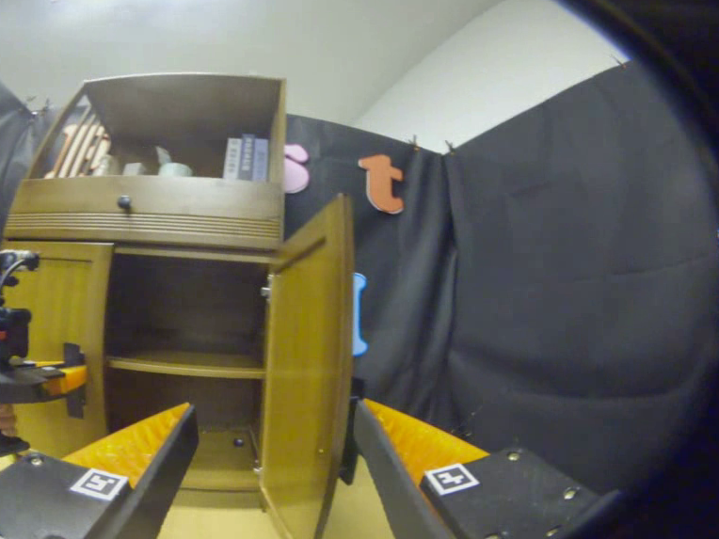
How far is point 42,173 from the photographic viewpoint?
32.0 cm

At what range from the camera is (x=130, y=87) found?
489 mm

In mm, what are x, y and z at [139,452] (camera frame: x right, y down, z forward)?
(-76, 80, 70)

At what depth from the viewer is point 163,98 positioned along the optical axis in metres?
0.582

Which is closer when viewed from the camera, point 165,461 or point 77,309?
point 165,461

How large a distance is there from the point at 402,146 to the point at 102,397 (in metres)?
1.579

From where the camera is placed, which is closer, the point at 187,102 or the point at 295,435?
the point at 295,435

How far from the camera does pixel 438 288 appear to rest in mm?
1202

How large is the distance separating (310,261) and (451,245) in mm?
1068

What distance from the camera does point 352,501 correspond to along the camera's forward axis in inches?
20.95

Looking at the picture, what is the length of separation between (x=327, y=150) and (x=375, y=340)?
86.1 cm

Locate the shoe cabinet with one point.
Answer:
(149, 218)

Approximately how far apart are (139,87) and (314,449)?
955 mm

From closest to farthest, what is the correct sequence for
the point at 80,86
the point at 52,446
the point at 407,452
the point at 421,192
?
the point at 407,452
the point at 52,446
the point at 80,86
the point at 421,192

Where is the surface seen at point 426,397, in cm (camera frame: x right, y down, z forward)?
(29.5, 55.2, 107.8)

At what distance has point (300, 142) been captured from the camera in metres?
1.119

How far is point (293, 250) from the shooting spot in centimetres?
38.3

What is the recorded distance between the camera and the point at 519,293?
3.061 feet
